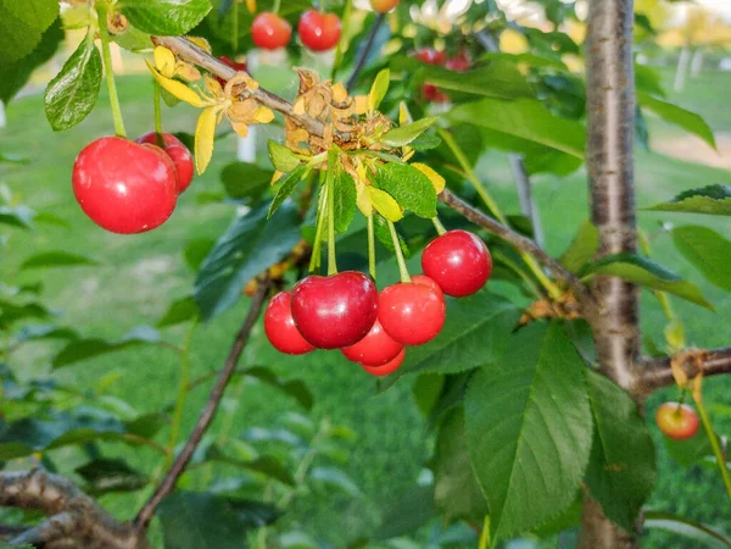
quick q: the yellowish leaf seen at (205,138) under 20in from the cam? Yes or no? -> yes
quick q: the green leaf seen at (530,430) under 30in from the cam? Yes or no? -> yes
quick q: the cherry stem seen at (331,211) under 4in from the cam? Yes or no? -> no
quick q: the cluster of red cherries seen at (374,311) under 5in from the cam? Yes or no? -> no
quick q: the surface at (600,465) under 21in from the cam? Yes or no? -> yes
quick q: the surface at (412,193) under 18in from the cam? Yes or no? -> yes
